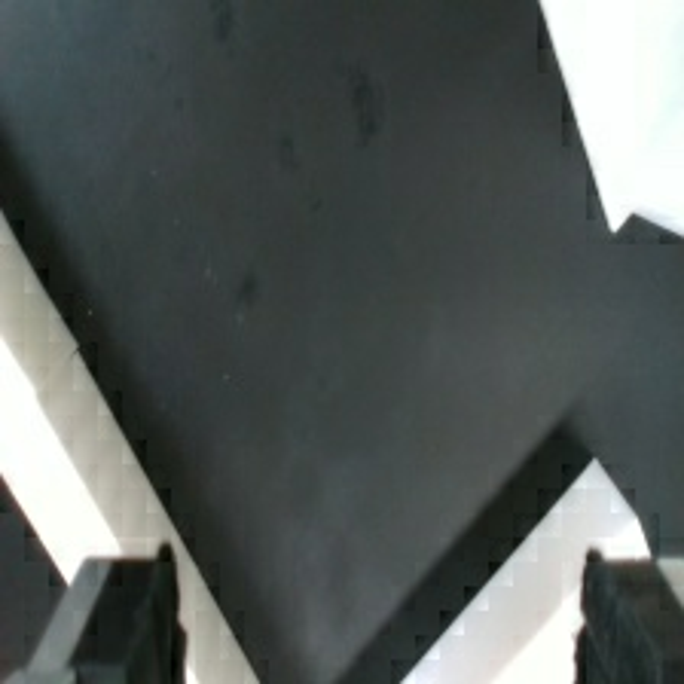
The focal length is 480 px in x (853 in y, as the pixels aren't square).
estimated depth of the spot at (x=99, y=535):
6.7 inches
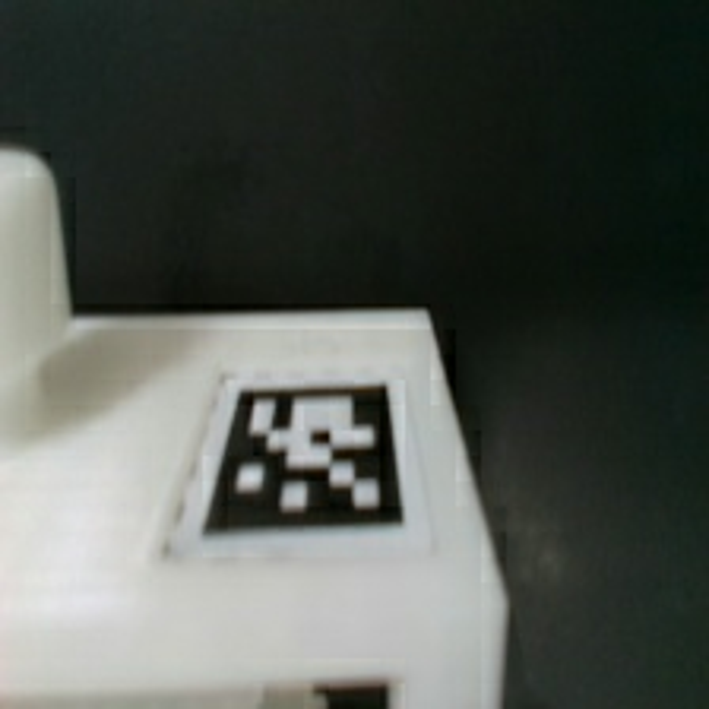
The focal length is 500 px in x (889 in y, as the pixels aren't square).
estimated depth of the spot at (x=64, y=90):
3.3 inches
